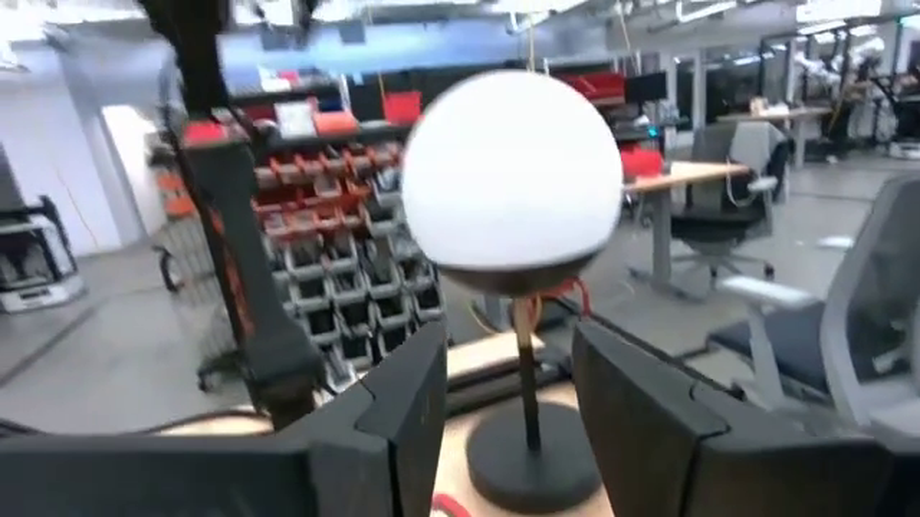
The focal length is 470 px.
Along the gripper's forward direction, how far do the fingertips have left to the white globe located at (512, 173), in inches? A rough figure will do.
Roughly 10 inches.
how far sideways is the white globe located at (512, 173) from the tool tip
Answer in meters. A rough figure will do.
Probably 0.03 meters right.
